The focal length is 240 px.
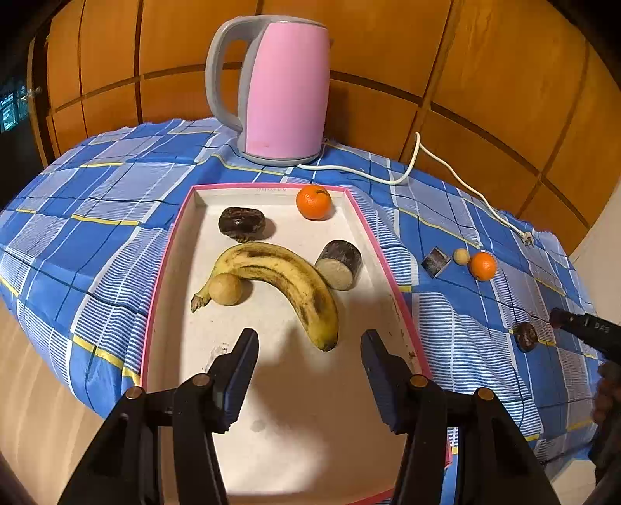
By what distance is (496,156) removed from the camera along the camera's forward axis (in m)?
0.38

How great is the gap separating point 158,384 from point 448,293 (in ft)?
0.95

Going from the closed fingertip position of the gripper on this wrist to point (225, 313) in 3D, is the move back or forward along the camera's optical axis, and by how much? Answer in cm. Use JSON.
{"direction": "forward", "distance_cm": 4.8}

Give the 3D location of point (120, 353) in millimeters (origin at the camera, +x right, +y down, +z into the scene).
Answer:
(-145, 64, 133)

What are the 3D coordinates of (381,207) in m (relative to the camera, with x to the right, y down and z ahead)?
(0.103, -0.089, 0.318)

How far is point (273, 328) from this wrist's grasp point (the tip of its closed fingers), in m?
0.06

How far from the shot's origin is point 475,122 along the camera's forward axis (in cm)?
35.0

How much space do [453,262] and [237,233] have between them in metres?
0.27

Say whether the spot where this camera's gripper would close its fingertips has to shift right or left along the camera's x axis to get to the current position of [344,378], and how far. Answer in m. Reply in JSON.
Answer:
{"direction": "right", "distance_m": 0.026}

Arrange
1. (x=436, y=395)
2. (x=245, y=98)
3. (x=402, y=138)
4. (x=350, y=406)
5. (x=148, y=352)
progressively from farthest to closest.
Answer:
(x=402, y=138), (x=245, y=98), (x=350, y=406), (x=148, y=352), (x=436, y=395)

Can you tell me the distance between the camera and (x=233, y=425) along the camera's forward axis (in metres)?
0.13

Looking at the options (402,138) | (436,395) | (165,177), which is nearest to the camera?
(436,395)

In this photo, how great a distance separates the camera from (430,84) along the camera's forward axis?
1.070ft

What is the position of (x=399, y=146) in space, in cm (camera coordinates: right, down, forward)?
(20.1, -27.7, 45.3)

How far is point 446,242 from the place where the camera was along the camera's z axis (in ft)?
1.01

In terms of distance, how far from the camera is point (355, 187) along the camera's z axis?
1.022ft

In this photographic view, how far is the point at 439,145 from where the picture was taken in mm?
421

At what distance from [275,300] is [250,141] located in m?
0.26

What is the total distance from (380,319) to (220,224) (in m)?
0.17

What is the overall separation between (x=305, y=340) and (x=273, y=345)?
0.03 m

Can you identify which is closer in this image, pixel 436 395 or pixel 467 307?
pixel 436 395

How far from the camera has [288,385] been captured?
151 millimetres

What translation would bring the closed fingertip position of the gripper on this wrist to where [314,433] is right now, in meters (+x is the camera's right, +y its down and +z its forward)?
(0.004, 0.072, 0.000)

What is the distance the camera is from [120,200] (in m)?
0.26

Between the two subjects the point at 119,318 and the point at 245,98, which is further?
the point at 245,98

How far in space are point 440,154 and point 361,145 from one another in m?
0.19

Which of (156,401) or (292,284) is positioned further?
(292,284)
